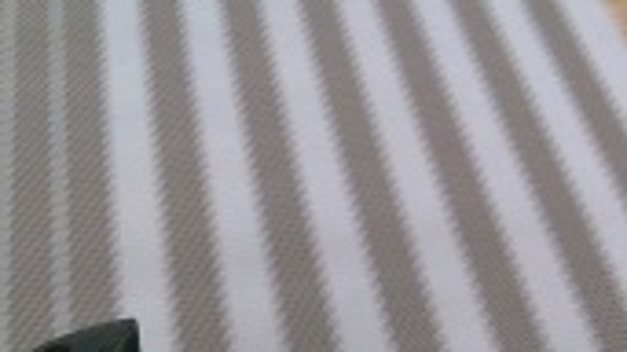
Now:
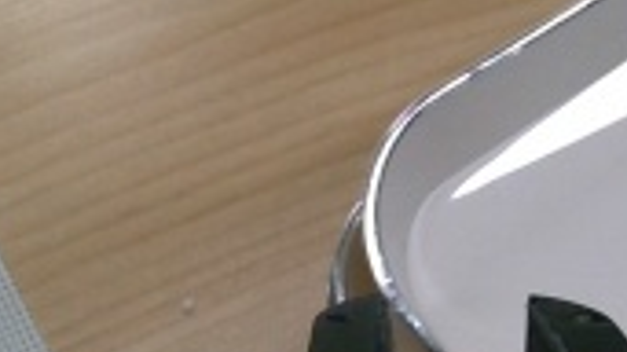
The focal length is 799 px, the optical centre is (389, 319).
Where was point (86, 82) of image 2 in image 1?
out of view
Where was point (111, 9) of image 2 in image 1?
out of view
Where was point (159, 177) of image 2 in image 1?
out of view
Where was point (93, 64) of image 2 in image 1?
out of view
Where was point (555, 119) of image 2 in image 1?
out of view
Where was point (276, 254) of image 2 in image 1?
out of view
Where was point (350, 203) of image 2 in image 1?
out of view
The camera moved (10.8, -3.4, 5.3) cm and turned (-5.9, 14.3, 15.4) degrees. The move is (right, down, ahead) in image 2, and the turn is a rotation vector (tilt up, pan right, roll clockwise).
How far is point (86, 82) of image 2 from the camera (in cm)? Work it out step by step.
Same point in image 1: out of view, so can't triangulate
Depth ≈ 17.6 cm
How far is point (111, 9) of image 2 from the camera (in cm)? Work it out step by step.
Same point in image 1: out of view, so can't triangulate
Depth ≈ 18.8 cm
